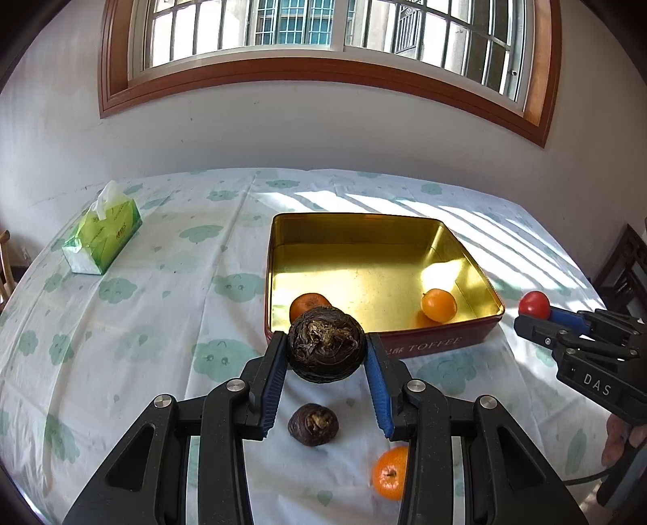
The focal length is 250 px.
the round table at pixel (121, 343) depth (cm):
19.0
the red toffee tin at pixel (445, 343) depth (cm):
21.2
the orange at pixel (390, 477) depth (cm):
11.6
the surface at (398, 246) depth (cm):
34.9
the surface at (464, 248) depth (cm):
27.8
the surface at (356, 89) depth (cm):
51.7
